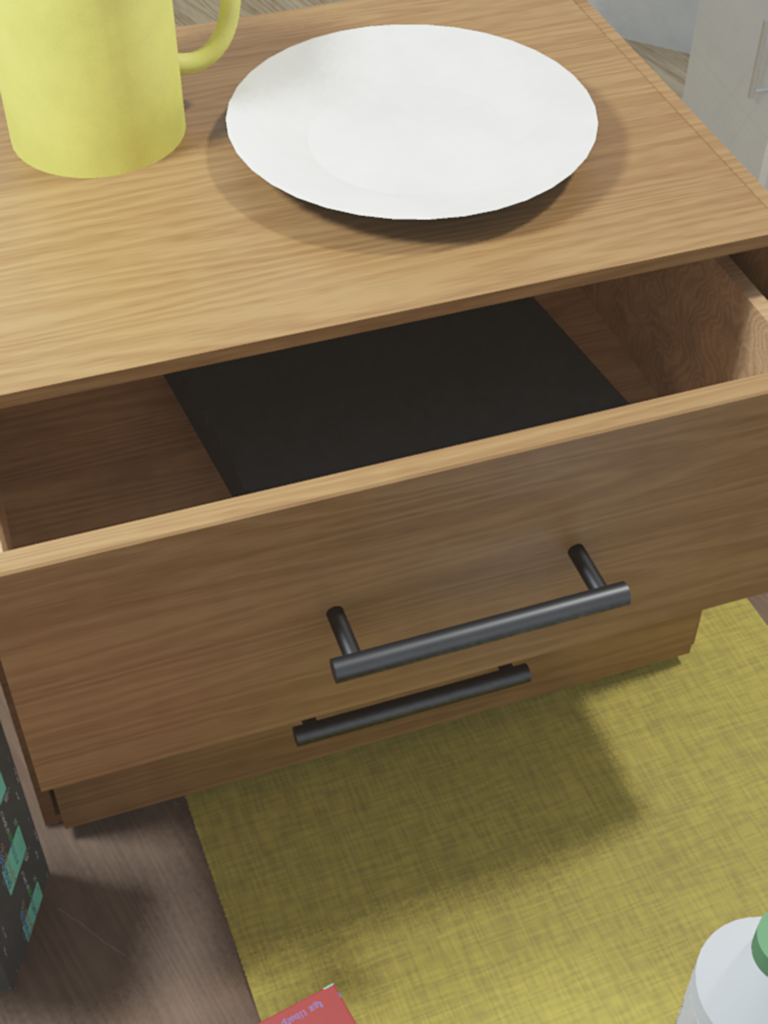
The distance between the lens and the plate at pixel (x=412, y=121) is seventy-two centimetres.
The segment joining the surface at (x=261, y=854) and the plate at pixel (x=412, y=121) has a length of forty centimetres.
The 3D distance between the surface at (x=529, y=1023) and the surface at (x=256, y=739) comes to twenty-one centimetres.
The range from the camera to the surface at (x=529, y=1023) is seventy-one centimetres.
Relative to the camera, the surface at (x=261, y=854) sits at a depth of seventy-eight centimetres.
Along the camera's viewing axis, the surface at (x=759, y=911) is seventy-six centimetres out.
